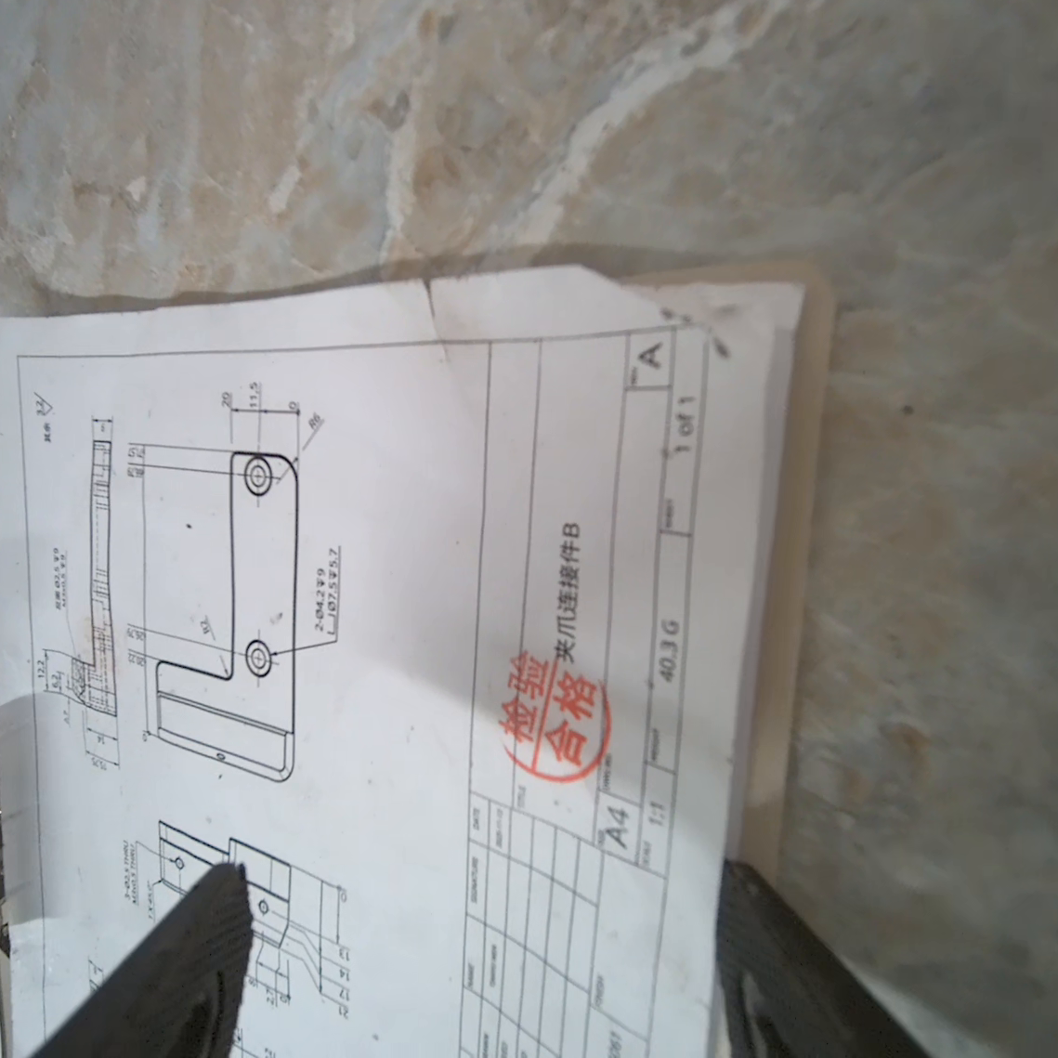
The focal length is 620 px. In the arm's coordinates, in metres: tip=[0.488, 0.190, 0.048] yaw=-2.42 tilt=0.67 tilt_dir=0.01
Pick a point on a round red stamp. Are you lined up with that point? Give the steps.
Round red stamp: at (557, 717)
Spot straight below the gripper: (543, 819)
Gap right in the picture ≈ 0.003 m
Gap up in the picture ≈ 0.019 m
Picture right, in the arm's axes = (cos(yaw), sin(yaw)) = (cos(-2.42), sin(-2.42)) = (-0.751, -0.661)
Picture up, in the arm's axes = (-sin(yaw), cos(yaw)) = (0.661, -0.751)
Move = gap right · picture right + gap up · picture up = 0.003 · (-0.751, -0.661) + 0.019 · (0.661, -0.751) = (0.010, -0.016) m
Target = tip + move = (0.488, 0.190) + (0.010, -0.016) = (0.498, 0.174) m
Distance to move = √(0.010² + (-0.016)²) = 0.019 m
Lined up (within 0.02 m)? 0.019 < 0.02, so yes
